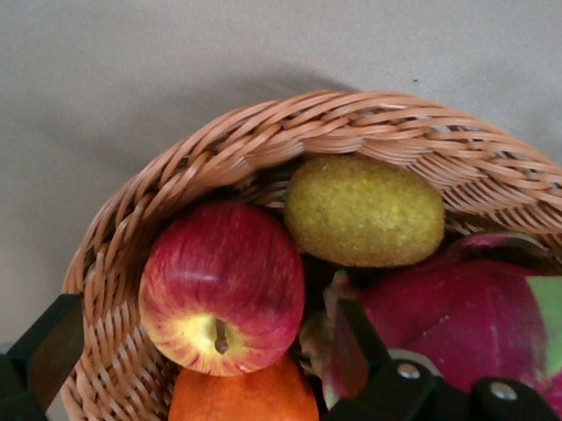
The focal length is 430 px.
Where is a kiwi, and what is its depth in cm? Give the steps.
Position in the image: (364, 212)
Opposite edges: (285, 206), (445, 216)
Span in pixels = √((445 − 285)² + (216 − 206)²) = 160 px
True span ≈ 6.5 cm
Depth = focal length × true span ÷ span in pixels = 430 × 6.5 ÷ 160 = 17.5 cm
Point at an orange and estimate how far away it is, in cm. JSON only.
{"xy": [242, 397], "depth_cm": 18.4}
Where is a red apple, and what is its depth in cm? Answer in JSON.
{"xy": [221, 288], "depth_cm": 15.6}
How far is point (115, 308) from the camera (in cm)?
19.8
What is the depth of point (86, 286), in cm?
17.4
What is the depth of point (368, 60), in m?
0.217
